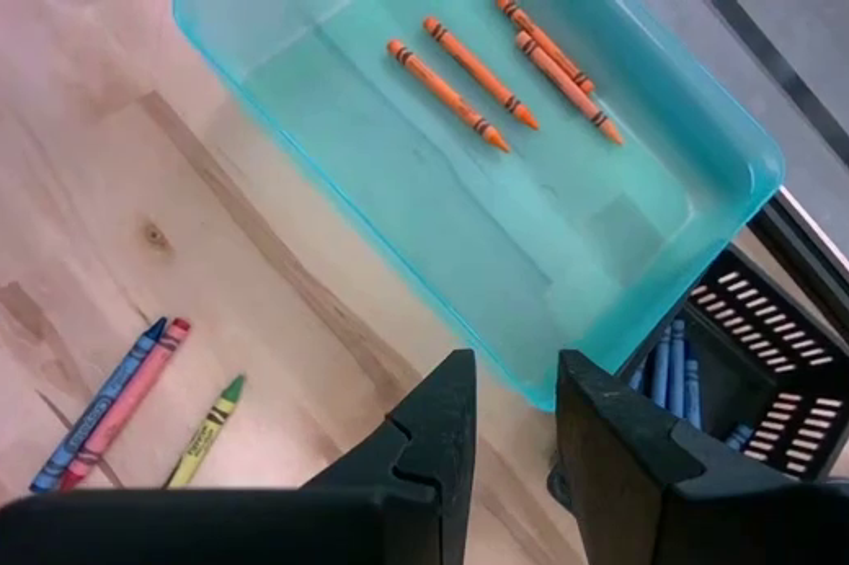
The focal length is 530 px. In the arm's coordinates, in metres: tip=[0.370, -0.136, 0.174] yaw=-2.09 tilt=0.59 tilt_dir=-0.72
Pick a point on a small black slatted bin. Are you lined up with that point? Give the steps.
Small black slatted bin: pixel (758, 358)
Going straight down, the gripper lands at: (451, 397)
Offset right in the image ≈ 0.181 m
Offset up in the image ≈ 0.023 m
Image right, in the arm's axes = (cos(yaw), sin(yaw)) = (cos(-2.09), sin(-2.09)) = (-0.496, -0.868)
Image up, in the arm's axes = (-sin(yaw), cos(yaw)) = (0.868, -0.496)
Move = offset right × image right + offset up × image up = 0.181 × (-0.496, -0.868) + 0.023 × (0.868, -0.496) = (-0.070, -0.169) m
New position = tip + move = (0.370, -0.136) + (-0.070, -0.169) = (0.300, -0.305) m
Distance to move = √((-0.070)² + (-0.169)²) = 0.183 m
Lined up (within 0.02 m)? 0.183 ≥ 0.02, so no
